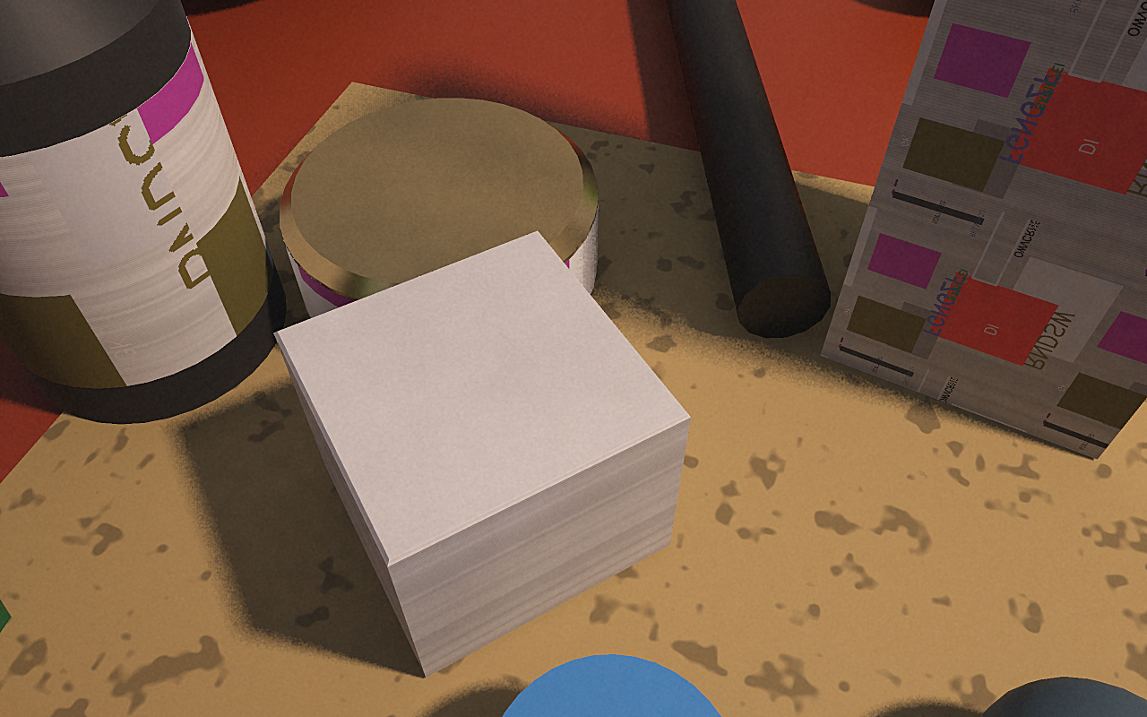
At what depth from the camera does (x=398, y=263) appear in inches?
8.57

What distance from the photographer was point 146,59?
176 mm

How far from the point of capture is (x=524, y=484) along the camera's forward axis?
15.8 centimetres

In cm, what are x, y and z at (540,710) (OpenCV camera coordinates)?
(-0.6, 6.1, 15.5)

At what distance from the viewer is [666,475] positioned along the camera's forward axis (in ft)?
0.591

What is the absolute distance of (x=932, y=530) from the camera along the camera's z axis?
210 mm

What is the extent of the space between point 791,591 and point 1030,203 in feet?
0.317

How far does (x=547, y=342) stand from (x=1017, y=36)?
0.340 feet

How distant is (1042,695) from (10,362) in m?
0.259

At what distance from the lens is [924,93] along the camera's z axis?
178mm

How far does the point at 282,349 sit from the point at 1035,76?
0.153 m

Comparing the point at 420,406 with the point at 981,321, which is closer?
the point at 420,406

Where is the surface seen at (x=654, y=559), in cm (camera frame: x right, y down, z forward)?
(1.9, 4.6, 20.5)

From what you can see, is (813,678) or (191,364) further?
(191,364)

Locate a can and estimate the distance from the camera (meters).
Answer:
(433, 197), 0.233 meters

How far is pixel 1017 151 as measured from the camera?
17.7cm

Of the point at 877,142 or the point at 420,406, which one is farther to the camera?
the point at 877,142

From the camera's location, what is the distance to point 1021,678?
0.615 ft
